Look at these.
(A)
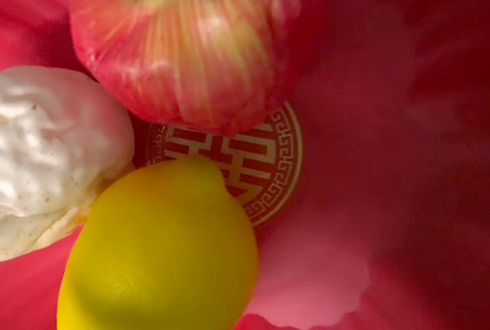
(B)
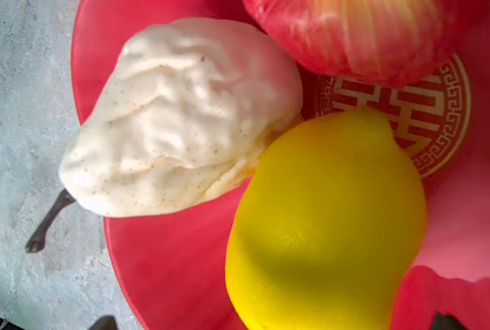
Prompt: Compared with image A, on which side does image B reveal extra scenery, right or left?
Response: Left.

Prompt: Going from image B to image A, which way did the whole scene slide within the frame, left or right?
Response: Left.

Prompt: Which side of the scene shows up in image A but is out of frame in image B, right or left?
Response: Right.

